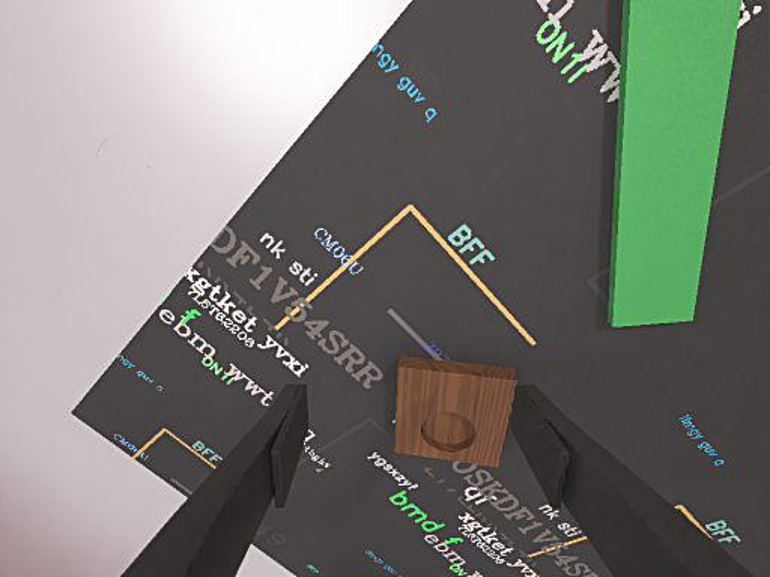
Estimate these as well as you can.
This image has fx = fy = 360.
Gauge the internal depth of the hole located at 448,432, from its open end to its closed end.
0.6 centimeters
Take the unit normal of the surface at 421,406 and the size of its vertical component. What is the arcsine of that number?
90°
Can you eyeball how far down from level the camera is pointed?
63°
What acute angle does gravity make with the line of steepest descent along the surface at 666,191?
90°
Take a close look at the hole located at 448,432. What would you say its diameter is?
3.0 centimeters
